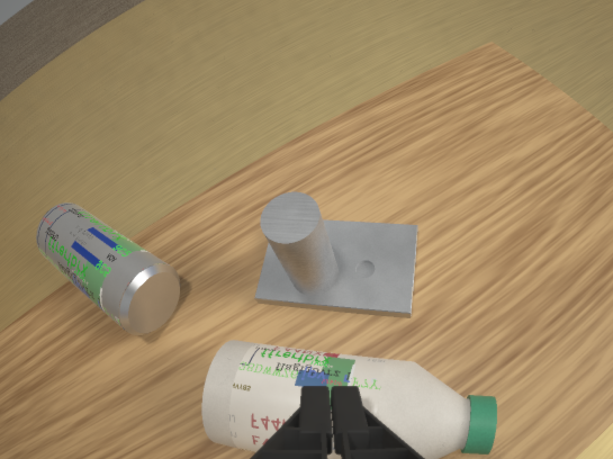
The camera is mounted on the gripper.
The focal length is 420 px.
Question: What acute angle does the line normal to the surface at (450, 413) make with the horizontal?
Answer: 58°

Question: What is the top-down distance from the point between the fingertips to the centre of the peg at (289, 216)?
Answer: 9 centimetres

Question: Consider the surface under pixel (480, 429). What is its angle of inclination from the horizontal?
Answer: 14°

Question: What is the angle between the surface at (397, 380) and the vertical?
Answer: 60°

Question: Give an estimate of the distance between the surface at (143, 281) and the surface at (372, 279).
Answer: 14 centimetres

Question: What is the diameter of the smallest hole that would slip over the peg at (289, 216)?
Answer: 3 centimetres

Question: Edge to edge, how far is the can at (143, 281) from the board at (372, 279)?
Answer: 5 centimetres

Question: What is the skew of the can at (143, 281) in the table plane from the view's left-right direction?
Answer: 33°

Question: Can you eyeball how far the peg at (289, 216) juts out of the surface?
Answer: 7 centimetres

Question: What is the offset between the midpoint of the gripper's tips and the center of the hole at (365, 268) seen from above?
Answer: 9 centimetres

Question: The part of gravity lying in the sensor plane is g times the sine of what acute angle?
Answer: 34°

